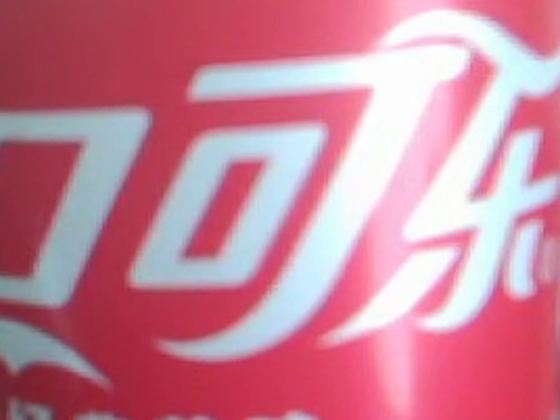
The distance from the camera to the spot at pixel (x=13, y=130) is 0.07 meters.
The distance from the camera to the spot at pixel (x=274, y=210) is 0.07 meters.
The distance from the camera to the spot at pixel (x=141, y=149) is 0.07 meters.
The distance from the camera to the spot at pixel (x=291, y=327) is 0.07 meters.
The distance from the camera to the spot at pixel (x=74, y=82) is 0.07 meters.
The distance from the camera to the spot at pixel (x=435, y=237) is 0.07 meters.
